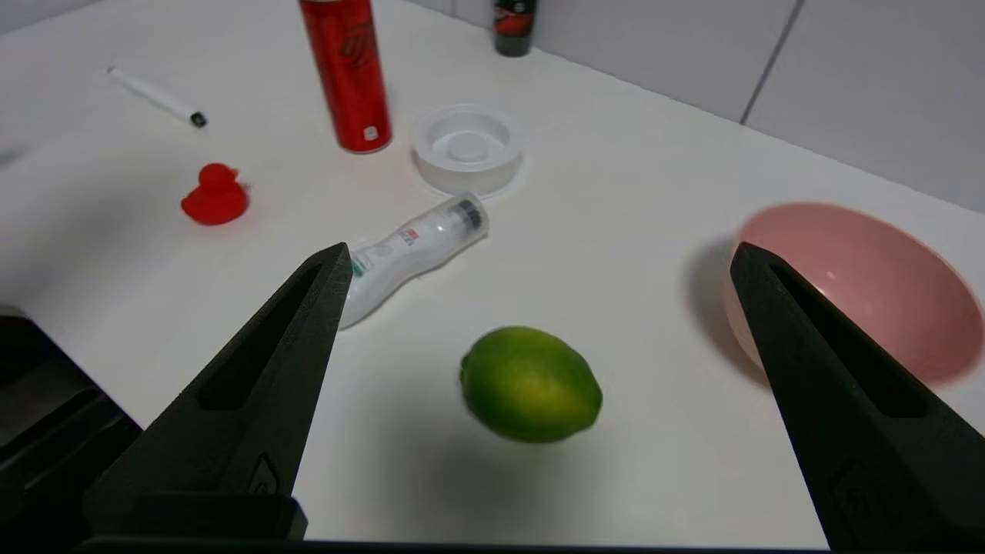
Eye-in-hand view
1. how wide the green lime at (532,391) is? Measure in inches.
3.1 in, roughly.
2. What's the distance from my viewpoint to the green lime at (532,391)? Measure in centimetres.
Approximately 27.6 cm.
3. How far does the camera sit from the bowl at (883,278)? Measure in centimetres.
Depth: 35.5 cm.
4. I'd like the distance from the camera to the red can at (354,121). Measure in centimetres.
Approximately 45.6 cm.
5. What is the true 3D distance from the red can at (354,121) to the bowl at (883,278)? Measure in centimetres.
About 44.4 cm, straight-line.
